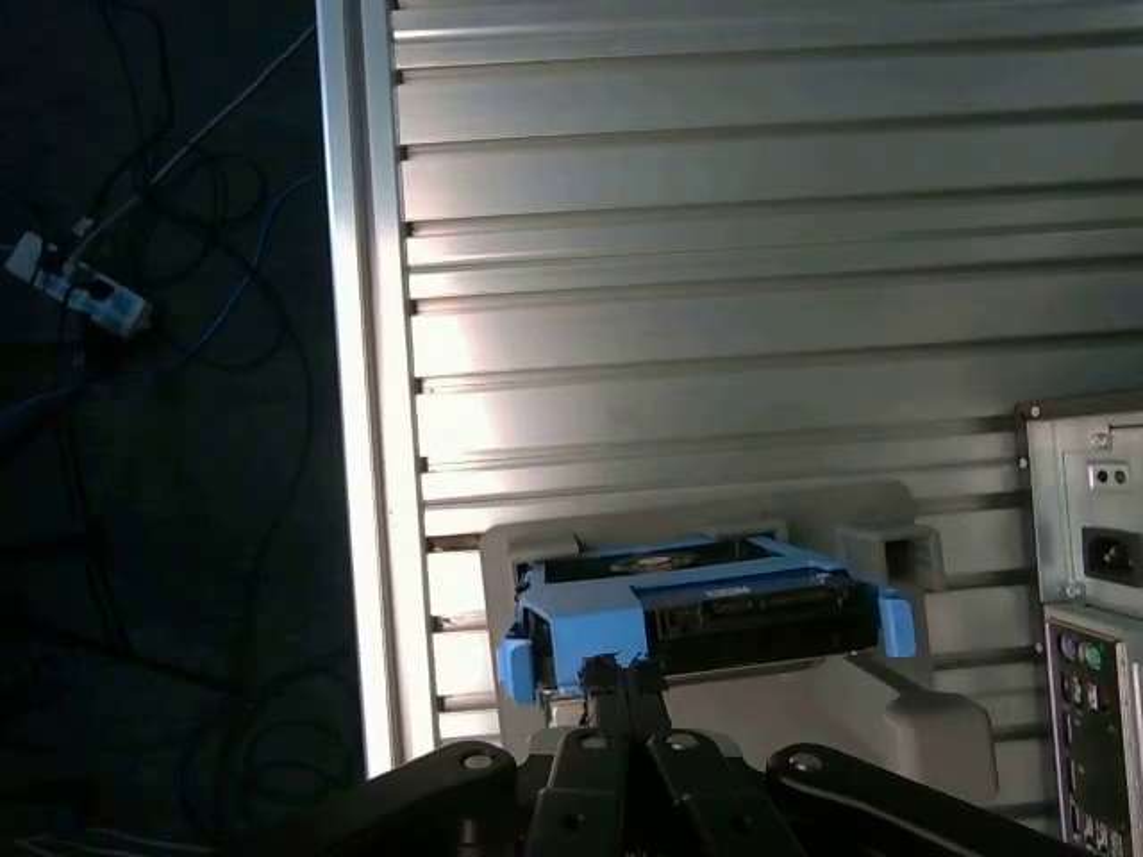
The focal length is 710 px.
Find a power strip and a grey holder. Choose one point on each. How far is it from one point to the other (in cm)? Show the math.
Power strip: pixel (81, 286), depth ≈ 113.1 cm
Grey holder: pixel (931, 716), depth ≈ 21.4 cm
Difference across the image ≈ 96.2 cm
Depth difference = 113.1 - 21.4 = 91.7 cm
Distance = √(difference across the image² + depth difference²) = √(96.2² + 91.7²) = 132.9 cm
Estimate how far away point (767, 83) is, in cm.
36.6
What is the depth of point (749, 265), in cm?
36.3
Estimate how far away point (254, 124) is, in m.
1.188
